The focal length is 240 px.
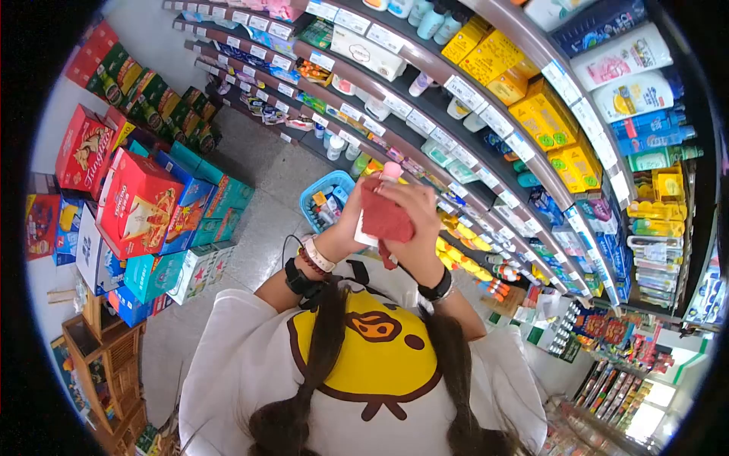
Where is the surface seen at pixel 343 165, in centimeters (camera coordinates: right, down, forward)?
(-22.5, -37.4, 136.8)

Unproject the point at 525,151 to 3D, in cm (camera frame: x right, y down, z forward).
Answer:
(33.7, -17.9, 45.0)

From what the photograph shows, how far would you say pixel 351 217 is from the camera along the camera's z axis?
13.00 inches

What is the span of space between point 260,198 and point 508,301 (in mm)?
1872

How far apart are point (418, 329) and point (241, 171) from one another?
4.817 ft

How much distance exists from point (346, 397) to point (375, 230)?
0.184 meters

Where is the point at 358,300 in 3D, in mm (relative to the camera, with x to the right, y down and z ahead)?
(-35, 111, 346)

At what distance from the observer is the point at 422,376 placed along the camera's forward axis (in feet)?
0.674

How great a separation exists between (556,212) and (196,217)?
54.38 inches

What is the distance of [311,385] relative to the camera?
175mm

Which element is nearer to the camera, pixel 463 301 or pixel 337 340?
pixel 337 340

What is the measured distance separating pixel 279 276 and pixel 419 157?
67.2 cm

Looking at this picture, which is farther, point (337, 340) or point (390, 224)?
point (390, 224)

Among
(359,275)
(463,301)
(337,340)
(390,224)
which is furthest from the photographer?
(359,275)

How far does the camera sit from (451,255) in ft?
5.037

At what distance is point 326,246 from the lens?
0.341 m

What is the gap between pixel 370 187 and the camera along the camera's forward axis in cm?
30.0

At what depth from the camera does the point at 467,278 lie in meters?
1.777

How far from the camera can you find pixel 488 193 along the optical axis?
86.6 cm

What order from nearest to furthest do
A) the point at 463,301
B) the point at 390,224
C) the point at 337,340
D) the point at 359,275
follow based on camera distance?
the point at 337,340, the point at 390,224, the point at 463,301, the point at 359,275

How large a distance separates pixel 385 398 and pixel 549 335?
1.624 metres

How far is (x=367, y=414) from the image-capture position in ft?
0.501
